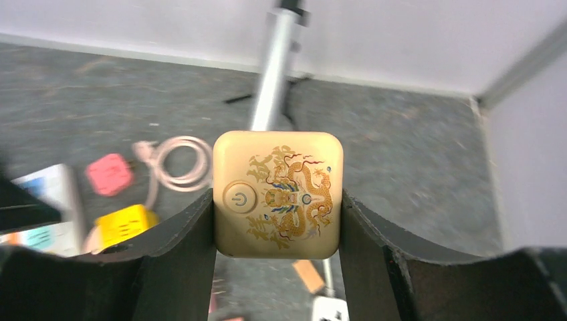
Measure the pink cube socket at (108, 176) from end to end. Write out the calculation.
True span ~ 6.5 cm
Edges: (92, 185), (128, 165)
Span in pixels = sqrt((128 - 92)**2 + (185 - 165)**2) = 41 px
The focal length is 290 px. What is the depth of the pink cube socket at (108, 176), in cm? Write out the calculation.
Distance = focal length * true span / span in pixels = 290 * 6.5 / 41 = 46.0 cm
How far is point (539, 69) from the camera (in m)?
0.501
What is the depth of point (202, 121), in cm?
55.2
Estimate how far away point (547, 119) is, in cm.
47.9
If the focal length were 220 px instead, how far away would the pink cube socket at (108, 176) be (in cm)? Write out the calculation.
Distance = focal length * true span / span in pixels = 220 * 6.5 / 41 = 34.9 cm
